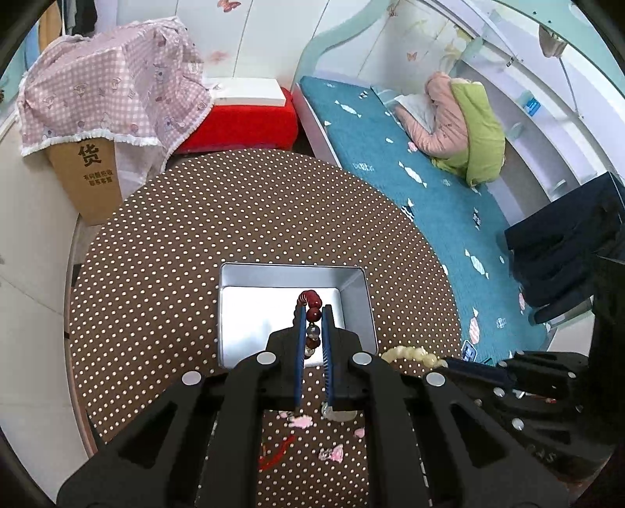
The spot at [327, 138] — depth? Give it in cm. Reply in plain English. Approximately 93.8 cm.
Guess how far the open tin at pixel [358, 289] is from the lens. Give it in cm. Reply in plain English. The open tin at pixel [358, 289] sits about 23.9 cm away.
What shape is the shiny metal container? The metal container is rectangular.
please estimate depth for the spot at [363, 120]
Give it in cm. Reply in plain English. Maybe 107.8 cm.
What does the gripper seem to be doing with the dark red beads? Moving them into or out of a container
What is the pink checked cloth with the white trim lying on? The pink checked cloth is draped over a brown cardboard box.
